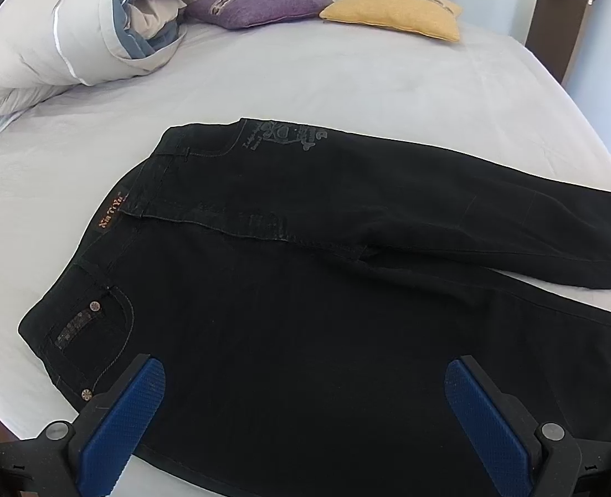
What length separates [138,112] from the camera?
0.545 metres

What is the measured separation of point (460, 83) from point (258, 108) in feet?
1.444

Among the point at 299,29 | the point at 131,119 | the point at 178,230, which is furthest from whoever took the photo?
the point at 299,29

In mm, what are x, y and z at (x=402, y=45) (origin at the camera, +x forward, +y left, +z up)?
(745, -252, 534)

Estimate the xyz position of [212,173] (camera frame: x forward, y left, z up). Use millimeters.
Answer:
(412, 117, 96)

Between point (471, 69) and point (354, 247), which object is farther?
point (471, 69)

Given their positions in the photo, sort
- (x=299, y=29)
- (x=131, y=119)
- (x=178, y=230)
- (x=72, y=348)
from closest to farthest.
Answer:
1. (x=72, y=348)
2. (x=178, y=230)
3. (x=131, y=119)
4. (x=299, y=29)

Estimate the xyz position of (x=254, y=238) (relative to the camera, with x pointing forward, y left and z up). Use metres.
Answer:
(0.349, 0.053, 0.011)

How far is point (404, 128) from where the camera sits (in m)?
0.489

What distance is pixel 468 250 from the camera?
0.328 metres

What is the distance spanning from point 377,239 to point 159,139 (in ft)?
1.225

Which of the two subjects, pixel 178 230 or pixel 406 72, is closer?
pixel 178 230

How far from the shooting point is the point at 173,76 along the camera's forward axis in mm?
633

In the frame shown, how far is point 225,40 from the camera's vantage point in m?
0.766

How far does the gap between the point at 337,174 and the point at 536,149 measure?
1.264 feet

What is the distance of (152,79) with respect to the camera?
24.89 inches

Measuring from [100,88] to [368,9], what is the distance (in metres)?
0.799

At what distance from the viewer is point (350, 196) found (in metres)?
0.380

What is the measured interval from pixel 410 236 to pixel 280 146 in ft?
0.698

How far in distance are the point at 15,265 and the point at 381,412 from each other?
1.540 ft

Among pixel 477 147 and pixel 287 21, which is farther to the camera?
pixel 287 21

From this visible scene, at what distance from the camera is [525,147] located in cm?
47.7

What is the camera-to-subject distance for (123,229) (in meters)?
0.358
